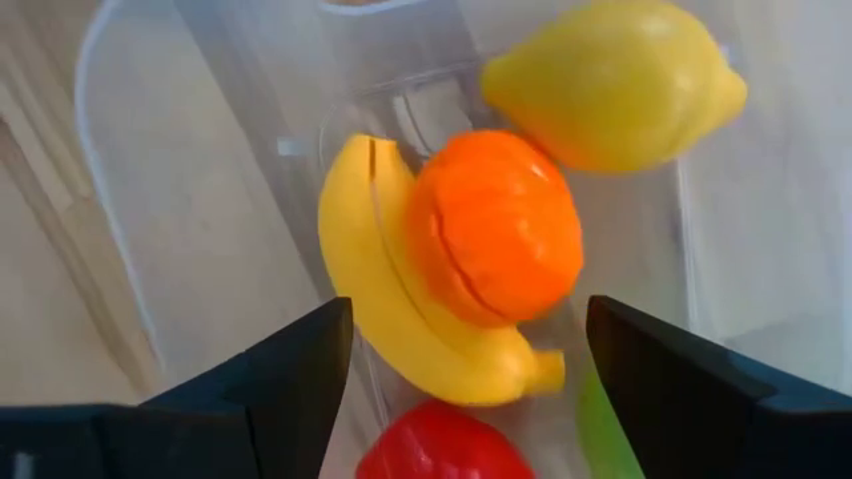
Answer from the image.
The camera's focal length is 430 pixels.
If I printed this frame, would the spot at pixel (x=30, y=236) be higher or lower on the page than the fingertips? Higher
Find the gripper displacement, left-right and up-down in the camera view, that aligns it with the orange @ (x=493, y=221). Right by 0.2 inches, then up by 0.9 inches
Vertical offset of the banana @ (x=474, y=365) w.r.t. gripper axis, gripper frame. Down by 0.9 inches
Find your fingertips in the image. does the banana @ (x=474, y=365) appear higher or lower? Lower
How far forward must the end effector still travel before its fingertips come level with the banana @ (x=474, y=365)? 0.3 inches
